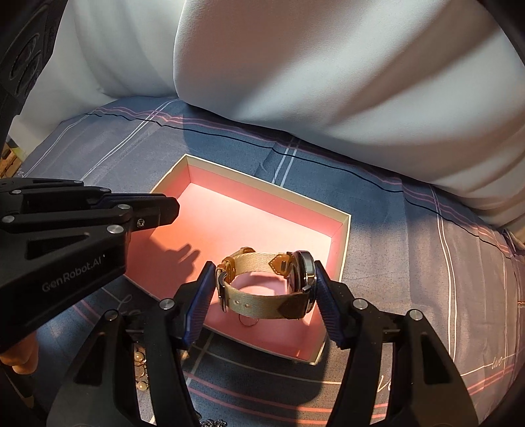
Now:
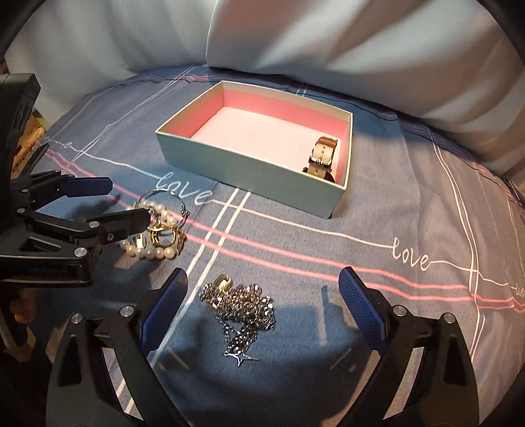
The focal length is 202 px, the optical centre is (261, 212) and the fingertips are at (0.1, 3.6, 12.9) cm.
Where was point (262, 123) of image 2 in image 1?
[235, 217]
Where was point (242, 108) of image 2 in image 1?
[213, 188]
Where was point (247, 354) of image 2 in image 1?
out of view
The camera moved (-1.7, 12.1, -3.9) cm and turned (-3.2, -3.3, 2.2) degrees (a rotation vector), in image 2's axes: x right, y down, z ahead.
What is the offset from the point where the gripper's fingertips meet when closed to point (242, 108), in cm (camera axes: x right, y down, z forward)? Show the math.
In image 1: (213, 188)
Lens distortion: too large to triangulate
Depth by eye ~ 28.7 cm
Right of the camera ~ -3.0 cm
Down from the camera ~ -16.3 cm
Offset = (right, down, depth) - fingertips = (-3.0, -16.3, 28.7) - (0.1, 3.6, 12.9) = (-3.1, -19.9, 15.8) cm
Between the fingers? no
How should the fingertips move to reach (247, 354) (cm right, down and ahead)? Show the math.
In image 1: out of view, so can't triangulate
Depth by eye ~ 11.7 cm
Right of the camera ~ -1.0 cm
Down from the camera ~ 10.1 cm
Offset = (right, down, depth) - fingertips = (-1.0, 10.1, 11.7) - (0.1, 3.6, 12.9) = (-1.1, 6.5, -1.2) cm
Between the fingers? no
